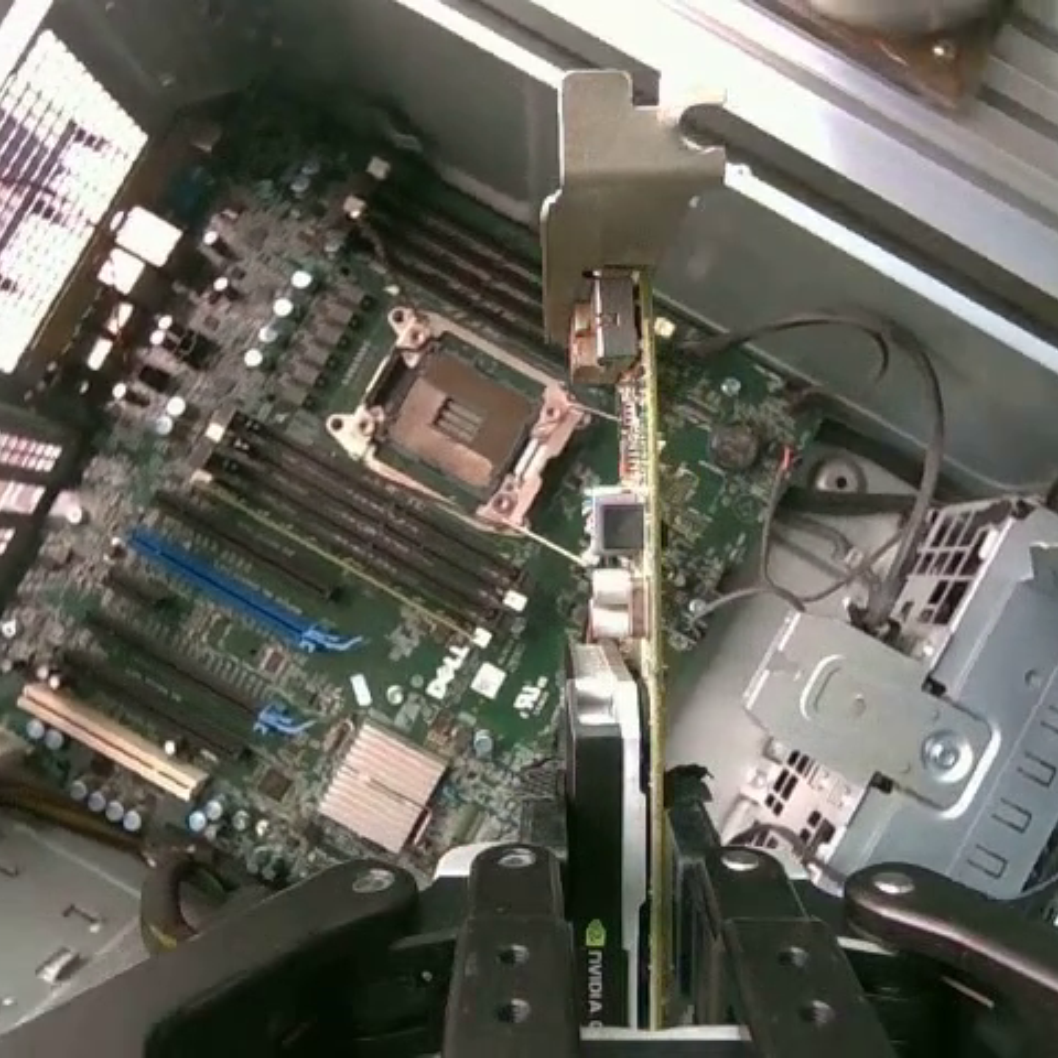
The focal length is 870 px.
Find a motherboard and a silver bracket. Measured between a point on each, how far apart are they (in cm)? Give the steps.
Motherboard: pixel (296, 611), depth ≈ 38.7 cm
Silver bracket: pixel (832, 693), depth ≈ 31.1 cm
Offset across the image ≈ 21.7 cm
Depth offset = 38.7 − 31.1 = 7.6 cm
Straight-line distance = √(offset across the image² + depth offset²) = √(21.7² + 7.6²) = 23.0 cm
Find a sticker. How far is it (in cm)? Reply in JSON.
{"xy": [488, 682], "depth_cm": 38.8}
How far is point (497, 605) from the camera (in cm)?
38.4
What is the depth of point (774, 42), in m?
0.42
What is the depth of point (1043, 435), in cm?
30.7
